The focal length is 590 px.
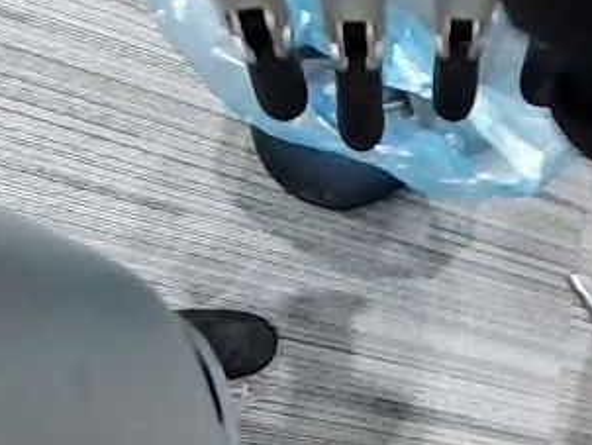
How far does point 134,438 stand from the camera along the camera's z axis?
136 millimetres

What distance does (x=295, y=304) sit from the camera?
1.879 feet

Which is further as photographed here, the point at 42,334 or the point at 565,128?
the point at 42,334

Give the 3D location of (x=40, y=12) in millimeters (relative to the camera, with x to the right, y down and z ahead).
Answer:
(-217, -184, 585)

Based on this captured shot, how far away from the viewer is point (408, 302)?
59.1cm

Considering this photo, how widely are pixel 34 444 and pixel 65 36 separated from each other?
21.03 inches

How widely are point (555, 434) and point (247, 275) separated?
367 millimetres

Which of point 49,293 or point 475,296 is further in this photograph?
point 475,296

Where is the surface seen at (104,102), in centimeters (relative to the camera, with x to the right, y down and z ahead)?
(-16.5, -10.6, 57.9)

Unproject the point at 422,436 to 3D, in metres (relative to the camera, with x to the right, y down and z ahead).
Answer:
(0.125, 0.212, 0.570)

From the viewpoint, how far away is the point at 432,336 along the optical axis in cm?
58.9

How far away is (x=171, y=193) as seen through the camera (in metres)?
0.573

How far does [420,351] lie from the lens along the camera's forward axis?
585mm

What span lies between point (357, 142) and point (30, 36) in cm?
50.0

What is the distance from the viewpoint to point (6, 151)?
1.837 ft

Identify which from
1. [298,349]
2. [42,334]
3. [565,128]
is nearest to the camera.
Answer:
[565,128]

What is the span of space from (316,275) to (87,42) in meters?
0.292

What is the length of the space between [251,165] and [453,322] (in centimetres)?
25.7

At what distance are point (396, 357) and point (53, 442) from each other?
19.37 inches

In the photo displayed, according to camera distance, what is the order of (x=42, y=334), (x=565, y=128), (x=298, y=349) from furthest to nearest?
1. (x=298, y=349)
2. (x=42, y=334)
3. (x=565, y=128)

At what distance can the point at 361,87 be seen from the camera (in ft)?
0.501

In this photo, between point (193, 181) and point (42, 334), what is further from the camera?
point (193, 181)

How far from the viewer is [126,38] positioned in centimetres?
59.3
